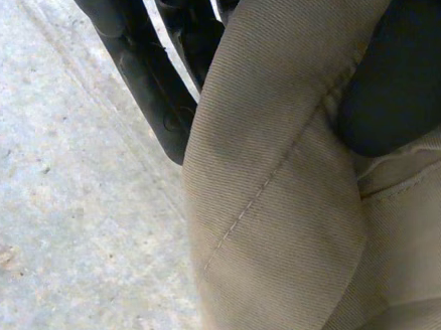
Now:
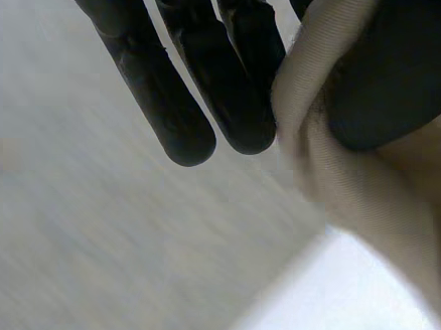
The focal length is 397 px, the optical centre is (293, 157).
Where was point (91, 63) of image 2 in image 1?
[97, 180]
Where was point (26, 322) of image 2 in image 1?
out of view
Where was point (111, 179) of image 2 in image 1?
[102, 283]
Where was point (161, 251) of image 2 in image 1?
out of view
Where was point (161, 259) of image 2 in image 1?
out of view
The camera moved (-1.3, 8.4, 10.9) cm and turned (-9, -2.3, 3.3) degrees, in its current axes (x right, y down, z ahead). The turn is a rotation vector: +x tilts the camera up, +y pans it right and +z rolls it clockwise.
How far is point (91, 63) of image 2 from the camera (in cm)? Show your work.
In image 1: (97, 180)
Lens distortion: small
With the camera's turn undone = (97, 180) rotated by (9, 2.3, -3.3) degrees = (116, 128)
Disparity in y = 128 - 63 = 65 px
Pixels from centre = 128 - 157 = -29 px
Depth = (focal length × move down - pixels from centre × move ahead) / disparity = (397 × 8.4 - (-29) × 10.9) / 65 = (3334.8 - (-316.1)) / 65 = 3650.9 / 65 = 56.2 cm
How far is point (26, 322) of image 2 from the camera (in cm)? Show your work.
In image 1: out of view, so can't triangulate
Depth by eye ≈ 50.2 cm
